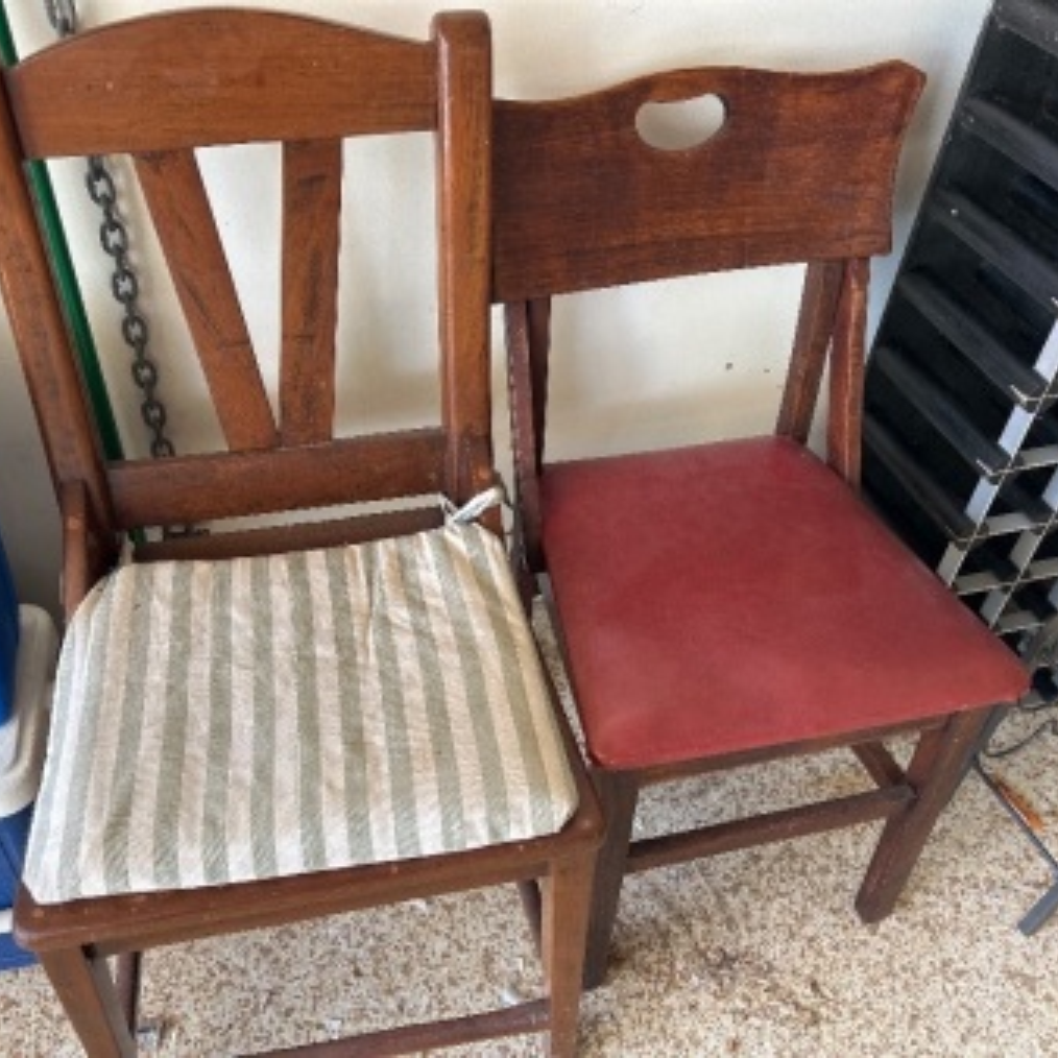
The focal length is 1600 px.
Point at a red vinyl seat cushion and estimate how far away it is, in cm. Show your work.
Pixel: (749, 608)
Edge pixels: (549, 558), (1025, 677)
Apparent size = sqrt((1025 - 549)^2 + (677 - 558)^2) = 491 px
True size: about 43.1 cm
Depth = focal length * true size / apparent size = 1600 * 43.1 / 491 = 140.4 cm
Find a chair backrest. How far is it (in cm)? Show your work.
Pixel: (705, 214)
Edge pixels: (496, 230), (890, 198)
Apparent size = sqrt((890 - 496)^2 + (230 - 198)^2) = 395 px
True size: about 34.6 cm
Depth = focal length * true size / apparent size = 1600 * 34.6 / 395 = 140.2 cm
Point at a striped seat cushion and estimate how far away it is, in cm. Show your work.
Pixel: (295, 718)
Edge pixels: (45, 768), (539, 668)
Apparent size = sqrt((539 - 45)^2 + (768 - 668)^2) = 504 px
True size: about 39.9 cm
Depth = focal length * true size / apparent size = 1600 * 39.9 / 504 = 126.7 cm
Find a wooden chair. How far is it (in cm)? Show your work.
Pixel: (743, 521)
Edge pixels: (668, 76), (862, 915)
Apparent size = sqrt((862 - 668)^2 + (915 - 76)^2) = 861 px
True size: about 75.6 cm
Depth = focal length * true size / apparent size = 1600 * 75.6 / 861 = 140.5 cm
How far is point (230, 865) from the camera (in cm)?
119.0
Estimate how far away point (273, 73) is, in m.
1.239
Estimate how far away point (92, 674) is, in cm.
129.0
